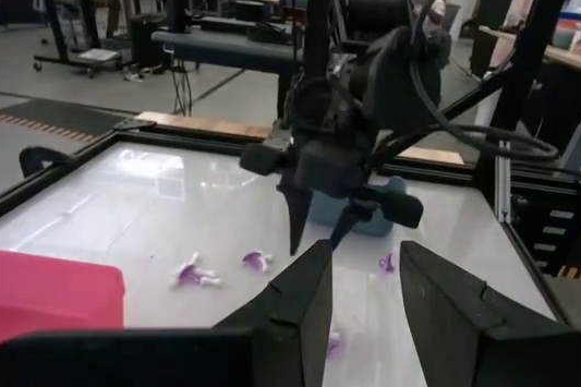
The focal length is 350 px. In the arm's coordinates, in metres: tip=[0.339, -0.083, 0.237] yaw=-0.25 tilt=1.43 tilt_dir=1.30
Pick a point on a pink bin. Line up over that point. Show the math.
Pink bin: at (47, 293)
Where the gripper would land: below the picture
Error right in the picture ~ -0.260 m
Error up in the picture ~ 0.164 m
Picture right, in the arm's axes = (cos(yaw), sin(yaw)) = (cos(-0.25), sin(-0.25)) = (0.969, -0.247)
Picture up, in the arm's axes = (-sin(yaw), cos(yaw)) = (0.247, 0.969)
Move = error right * picture right + error up * picture up = -0.260 * (0.969, -0.247) + 0.164 * (0.247, 0.969) = (-0.211, 0.223) m
Goal = tip + move = (0.339, -0.083) + (-0.211, 0.223) = (0.128, 0.140) m
Length of the move = sqrt((-0.211)**2 + 0.223**2) = 0.307 m
Already lined up (within 0.02 m)? 0.307 >= 0.02, so no
